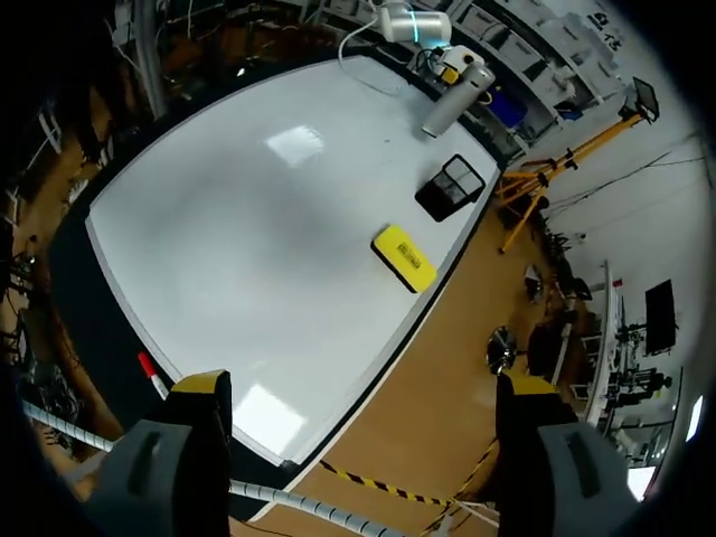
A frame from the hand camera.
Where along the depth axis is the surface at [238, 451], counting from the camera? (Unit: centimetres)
~22.4 centimeters.
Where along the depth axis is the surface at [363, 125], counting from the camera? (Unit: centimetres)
~42.8 centimeters.
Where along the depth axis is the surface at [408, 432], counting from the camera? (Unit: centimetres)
~108.6 centimeters.
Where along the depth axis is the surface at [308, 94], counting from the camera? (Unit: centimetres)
~40.4 centimeters.
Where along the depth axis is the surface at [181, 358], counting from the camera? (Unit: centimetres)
~23.2 centimeters.
